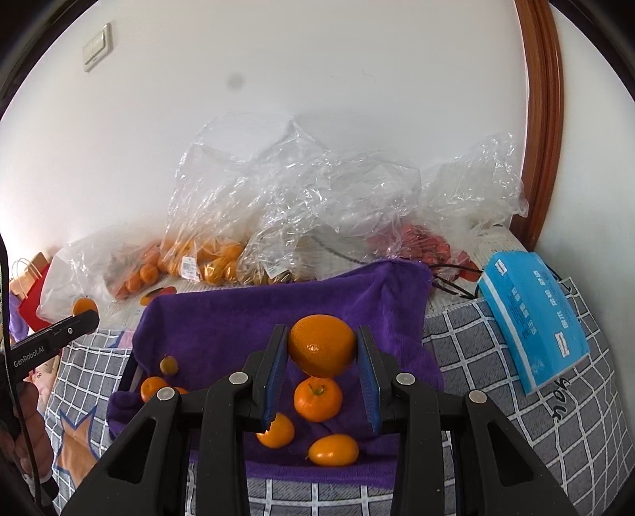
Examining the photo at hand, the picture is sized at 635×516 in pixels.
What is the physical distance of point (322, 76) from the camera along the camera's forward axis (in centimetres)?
27.0

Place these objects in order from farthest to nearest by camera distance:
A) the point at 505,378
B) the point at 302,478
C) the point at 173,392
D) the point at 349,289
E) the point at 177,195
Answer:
the point at 177,195
the point at 349,289
the point at 505,378
the point at 302,478
the point at 173,392

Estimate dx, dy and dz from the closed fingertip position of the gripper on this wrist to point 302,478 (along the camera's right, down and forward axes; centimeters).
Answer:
(-1.6, 12.4, 0.8)

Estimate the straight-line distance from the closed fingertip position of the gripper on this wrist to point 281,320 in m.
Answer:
0.166

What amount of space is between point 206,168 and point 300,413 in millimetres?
314

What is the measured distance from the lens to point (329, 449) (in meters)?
0.152

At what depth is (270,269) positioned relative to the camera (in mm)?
324

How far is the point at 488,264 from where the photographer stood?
236 mm

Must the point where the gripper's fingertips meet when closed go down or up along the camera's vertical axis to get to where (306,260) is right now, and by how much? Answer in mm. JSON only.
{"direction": "up", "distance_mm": 50}

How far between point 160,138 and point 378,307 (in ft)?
1.458

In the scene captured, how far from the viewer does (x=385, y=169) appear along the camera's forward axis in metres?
0.201

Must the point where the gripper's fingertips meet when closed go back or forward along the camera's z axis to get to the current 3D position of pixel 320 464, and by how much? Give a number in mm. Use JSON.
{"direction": "forward", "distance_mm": 19}

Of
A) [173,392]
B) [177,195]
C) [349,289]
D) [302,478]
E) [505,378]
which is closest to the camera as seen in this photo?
[173,392]

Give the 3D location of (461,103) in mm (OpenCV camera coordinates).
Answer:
(224, -269, 278)

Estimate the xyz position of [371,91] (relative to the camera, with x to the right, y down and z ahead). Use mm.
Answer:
(73, -263, 284)

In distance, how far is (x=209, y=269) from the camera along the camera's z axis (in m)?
0.341

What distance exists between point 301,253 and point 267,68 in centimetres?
28.3

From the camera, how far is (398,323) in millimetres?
227

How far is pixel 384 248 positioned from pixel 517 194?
22.1cm

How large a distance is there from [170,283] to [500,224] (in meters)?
0.639

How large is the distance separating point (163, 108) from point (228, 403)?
0.451 metres

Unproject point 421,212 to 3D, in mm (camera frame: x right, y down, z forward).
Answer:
(145, -85, 329)

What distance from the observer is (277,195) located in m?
0.292

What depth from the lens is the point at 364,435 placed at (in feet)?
0.580

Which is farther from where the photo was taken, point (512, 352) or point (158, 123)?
point (158, 123)

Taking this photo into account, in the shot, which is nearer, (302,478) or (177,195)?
(302,478)

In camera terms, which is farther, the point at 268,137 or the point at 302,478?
the point at 268,137
